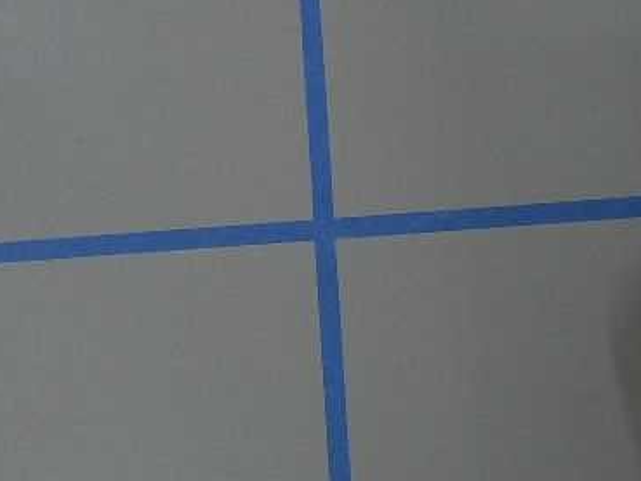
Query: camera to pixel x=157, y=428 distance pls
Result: Approx. 39.4 cm.
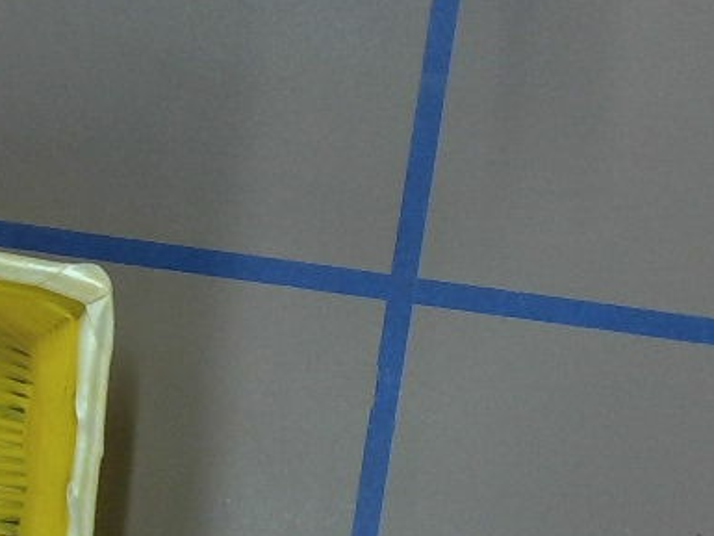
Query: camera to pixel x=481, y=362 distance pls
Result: Approx. 33.1 cm.
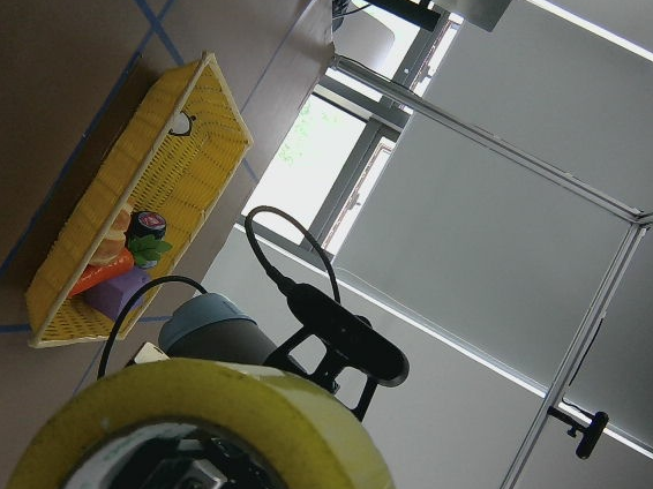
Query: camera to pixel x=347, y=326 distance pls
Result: Approx. 32.3 cm.
